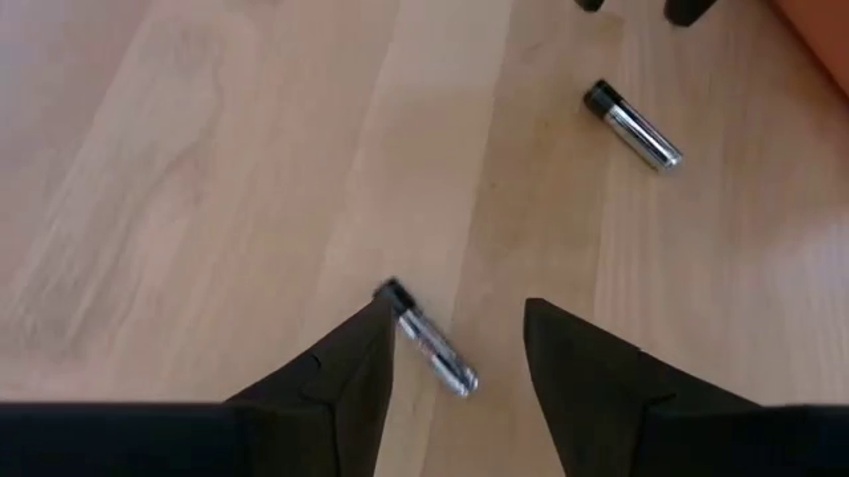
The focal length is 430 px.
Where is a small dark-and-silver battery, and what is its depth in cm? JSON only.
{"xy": [605, 104], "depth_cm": 16.4}
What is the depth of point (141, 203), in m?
0.14
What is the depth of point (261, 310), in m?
0.14
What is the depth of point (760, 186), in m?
0.16
